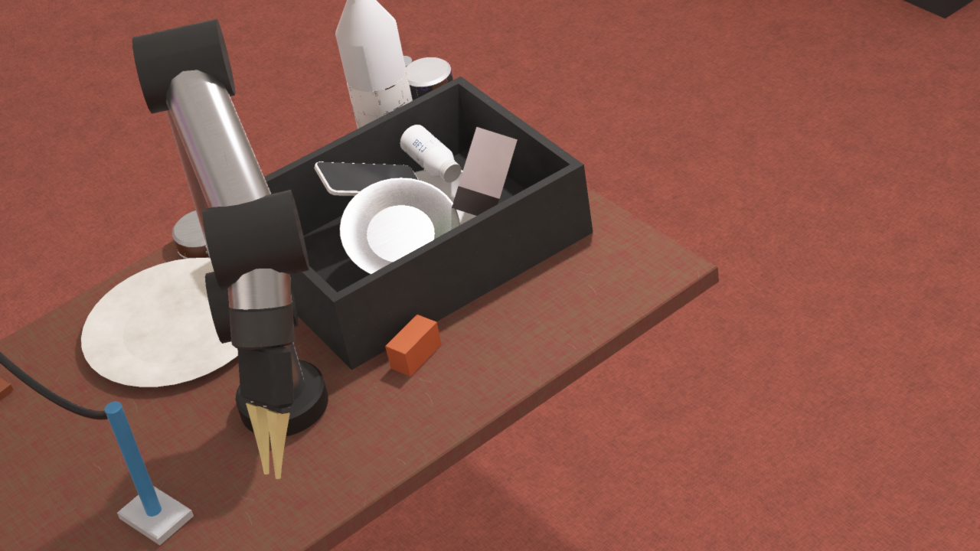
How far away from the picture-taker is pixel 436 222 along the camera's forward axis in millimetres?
2415

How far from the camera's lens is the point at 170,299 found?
2.474 m

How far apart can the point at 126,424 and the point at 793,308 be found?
5.770 ft

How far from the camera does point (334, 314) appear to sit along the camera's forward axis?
7.414ft

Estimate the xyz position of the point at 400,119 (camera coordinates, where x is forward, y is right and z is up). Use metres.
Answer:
(2.540, -0.129, 0.225)

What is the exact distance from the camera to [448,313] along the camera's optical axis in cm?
237.0

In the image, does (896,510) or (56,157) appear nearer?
(896,510)

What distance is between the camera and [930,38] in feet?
13.470

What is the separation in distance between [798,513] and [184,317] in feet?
3.974

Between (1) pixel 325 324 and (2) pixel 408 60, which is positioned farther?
(2) pixel 408 60

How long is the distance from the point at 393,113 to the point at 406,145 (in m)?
0.052

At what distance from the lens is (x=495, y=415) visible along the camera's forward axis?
7.271ft

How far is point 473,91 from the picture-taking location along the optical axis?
255.1cm

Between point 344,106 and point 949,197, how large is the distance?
56.83 inches

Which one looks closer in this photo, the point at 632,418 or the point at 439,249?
the point at 439,249

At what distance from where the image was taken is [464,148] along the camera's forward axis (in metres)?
2.641

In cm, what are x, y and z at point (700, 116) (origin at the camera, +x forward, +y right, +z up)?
(400.3, 47.6, 36.0)
